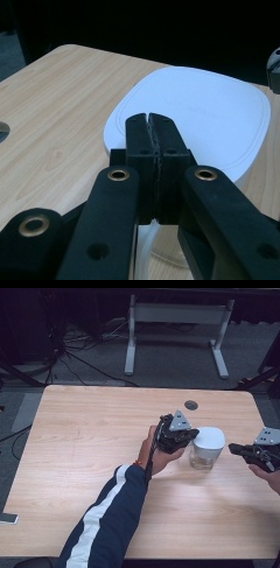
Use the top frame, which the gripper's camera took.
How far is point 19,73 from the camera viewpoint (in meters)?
0.391

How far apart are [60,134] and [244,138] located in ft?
0.744

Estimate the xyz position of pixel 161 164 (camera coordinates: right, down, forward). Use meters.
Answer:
(0.007, 0.008, 0.082)

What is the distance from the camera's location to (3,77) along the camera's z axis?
158.5cm

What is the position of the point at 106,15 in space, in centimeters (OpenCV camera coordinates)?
(-10.6, -39.4, 79.4)

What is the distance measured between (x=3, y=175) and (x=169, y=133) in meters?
0.213

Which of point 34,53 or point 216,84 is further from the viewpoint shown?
point 34,53

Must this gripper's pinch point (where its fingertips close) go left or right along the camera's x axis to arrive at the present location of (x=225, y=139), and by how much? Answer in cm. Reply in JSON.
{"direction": "right", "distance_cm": 3.0}

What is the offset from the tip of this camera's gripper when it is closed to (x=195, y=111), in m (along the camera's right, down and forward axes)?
(0.021, -0.020, 0.011)

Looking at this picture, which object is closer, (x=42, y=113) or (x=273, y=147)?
(x=273, y=147)

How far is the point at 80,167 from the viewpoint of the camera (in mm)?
252

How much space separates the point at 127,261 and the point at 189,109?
9.1 centimetres

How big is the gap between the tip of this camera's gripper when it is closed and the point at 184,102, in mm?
36

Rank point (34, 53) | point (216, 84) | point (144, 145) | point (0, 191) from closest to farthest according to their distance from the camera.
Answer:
point (144, 145), point (216, 84), point (0, 191), point (34, 53)

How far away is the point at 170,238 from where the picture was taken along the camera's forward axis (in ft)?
0.642

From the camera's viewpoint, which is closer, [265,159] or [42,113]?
[265,159]

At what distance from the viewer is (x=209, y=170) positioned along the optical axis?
0.077m

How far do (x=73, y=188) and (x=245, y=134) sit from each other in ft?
0.563

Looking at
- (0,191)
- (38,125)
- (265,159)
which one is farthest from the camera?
(38,125)

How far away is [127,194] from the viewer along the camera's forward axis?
0.067 m

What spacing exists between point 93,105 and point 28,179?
0.131 m

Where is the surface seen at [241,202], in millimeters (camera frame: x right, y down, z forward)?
(25, 16, 64)

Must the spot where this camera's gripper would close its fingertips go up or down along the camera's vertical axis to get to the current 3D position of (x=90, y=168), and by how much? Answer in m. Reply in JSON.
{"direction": "down", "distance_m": 0.022}

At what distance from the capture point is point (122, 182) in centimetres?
7.1

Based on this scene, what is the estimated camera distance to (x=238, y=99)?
128mm

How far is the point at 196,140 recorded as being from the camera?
4.22 inches

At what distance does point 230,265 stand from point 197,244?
23 mm
